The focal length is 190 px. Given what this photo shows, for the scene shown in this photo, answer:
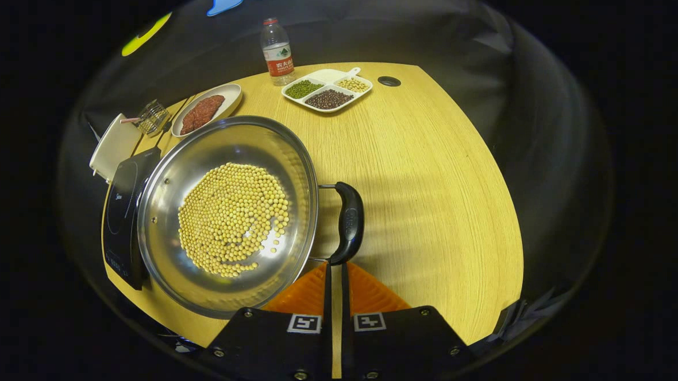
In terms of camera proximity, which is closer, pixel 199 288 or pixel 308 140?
pixel 199 288

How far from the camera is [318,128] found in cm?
28.9

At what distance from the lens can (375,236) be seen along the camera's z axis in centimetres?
20.1

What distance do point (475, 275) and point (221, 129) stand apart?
0.409 m

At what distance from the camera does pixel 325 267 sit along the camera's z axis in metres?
0.129

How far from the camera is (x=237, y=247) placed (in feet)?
0.621

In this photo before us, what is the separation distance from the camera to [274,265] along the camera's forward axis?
18.0 centimetres

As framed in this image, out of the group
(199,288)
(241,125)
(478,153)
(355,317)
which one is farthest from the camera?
(478,153)

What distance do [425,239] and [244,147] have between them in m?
0.272

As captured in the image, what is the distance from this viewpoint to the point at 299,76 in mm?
388

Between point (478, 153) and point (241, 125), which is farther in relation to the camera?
point (478, 153)

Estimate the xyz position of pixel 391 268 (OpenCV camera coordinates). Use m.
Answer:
(0.059, 0.098, 0.181)

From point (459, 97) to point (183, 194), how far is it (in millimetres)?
764

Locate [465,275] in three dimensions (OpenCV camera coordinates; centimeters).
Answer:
(15.7, 11.8, 16.4)

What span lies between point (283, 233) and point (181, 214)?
18.0 cm

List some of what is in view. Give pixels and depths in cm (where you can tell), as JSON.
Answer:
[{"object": "wooden table", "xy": [435, 196], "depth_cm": 21.7}, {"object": "water bottle", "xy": [276, 51]}, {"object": "divided dish", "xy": [327, 89], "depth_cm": 32.6}, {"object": "steel pot", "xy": [227, 214], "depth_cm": 20.9}, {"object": "black induction cooktop", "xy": [120, 213]}]

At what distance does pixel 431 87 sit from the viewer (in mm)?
340

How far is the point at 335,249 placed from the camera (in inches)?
7.77
